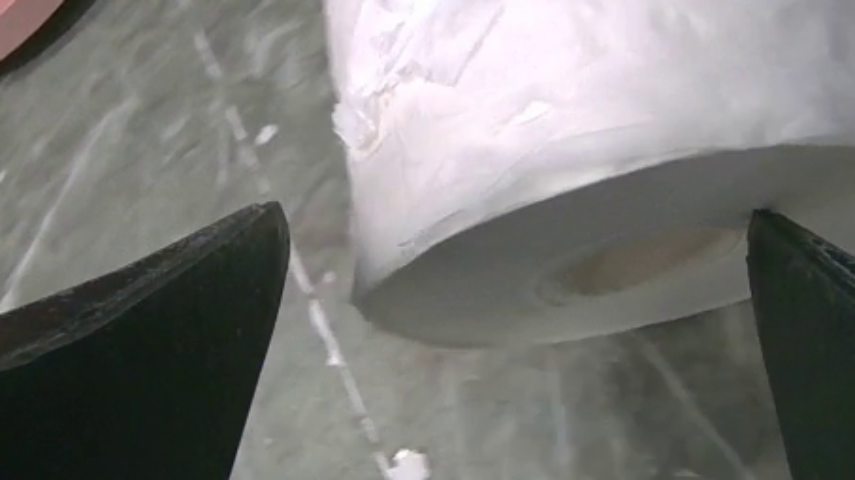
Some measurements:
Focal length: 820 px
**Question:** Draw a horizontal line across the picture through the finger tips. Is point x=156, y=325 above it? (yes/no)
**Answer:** no

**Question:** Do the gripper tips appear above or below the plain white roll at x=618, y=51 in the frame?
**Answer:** below

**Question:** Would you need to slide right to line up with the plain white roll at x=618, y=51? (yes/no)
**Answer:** yes

